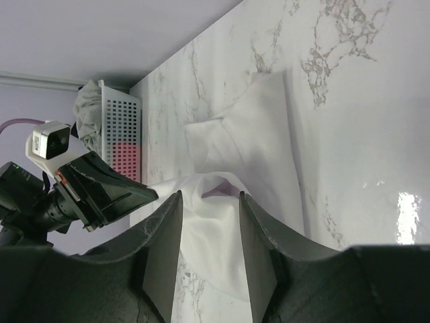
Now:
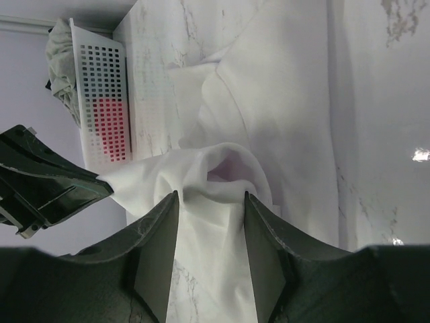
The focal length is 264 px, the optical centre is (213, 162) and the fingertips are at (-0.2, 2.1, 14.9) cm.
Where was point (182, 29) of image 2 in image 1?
[194, 92]
